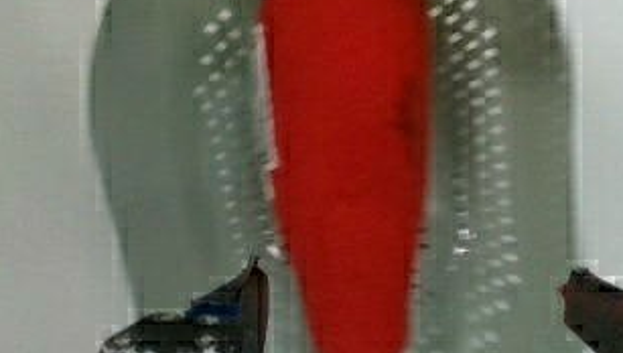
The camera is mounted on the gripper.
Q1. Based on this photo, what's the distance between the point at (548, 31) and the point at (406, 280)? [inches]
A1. 4.7 in.

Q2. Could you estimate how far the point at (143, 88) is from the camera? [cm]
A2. 29.7 cm.

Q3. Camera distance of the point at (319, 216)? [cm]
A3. 26.6 cm.

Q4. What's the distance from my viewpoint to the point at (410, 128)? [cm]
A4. 26.2 cm.

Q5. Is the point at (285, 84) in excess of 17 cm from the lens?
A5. Yes.

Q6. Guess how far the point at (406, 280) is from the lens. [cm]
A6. 27.7 cm.

